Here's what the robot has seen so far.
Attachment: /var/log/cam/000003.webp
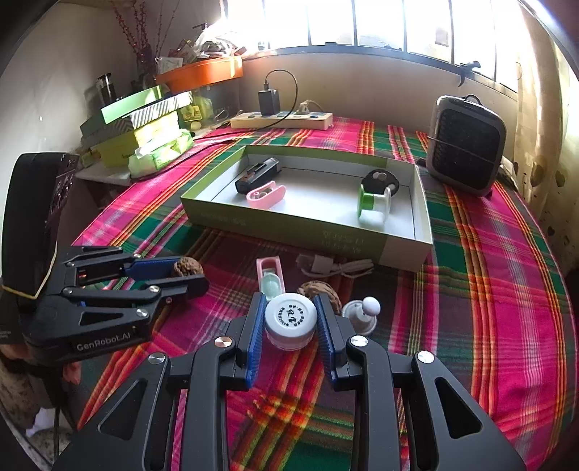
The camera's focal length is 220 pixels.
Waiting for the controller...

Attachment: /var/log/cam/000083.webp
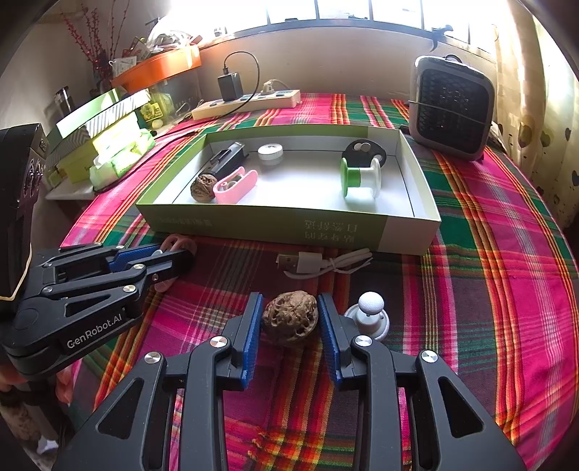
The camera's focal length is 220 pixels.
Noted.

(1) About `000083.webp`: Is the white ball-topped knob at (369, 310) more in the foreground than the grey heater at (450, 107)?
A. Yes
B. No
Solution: A
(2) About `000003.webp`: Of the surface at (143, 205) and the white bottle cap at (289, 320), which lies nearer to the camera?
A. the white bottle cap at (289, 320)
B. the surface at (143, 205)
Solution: A
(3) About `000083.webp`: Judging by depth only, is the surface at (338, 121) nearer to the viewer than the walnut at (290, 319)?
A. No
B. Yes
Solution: A
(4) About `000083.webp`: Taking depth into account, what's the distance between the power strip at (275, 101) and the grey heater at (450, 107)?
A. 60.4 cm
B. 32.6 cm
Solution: B
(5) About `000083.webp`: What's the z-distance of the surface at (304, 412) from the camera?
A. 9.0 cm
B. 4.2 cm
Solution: A
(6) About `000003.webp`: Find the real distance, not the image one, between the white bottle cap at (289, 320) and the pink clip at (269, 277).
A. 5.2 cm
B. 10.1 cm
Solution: A
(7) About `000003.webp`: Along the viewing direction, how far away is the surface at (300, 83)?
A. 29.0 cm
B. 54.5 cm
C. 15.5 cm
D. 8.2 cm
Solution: B
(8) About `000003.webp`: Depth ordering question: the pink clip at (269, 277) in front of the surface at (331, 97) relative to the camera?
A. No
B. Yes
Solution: B
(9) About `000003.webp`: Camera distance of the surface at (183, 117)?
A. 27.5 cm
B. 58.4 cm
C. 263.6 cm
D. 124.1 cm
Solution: B
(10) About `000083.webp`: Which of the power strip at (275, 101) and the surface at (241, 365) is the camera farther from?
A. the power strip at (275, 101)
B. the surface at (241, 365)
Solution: A
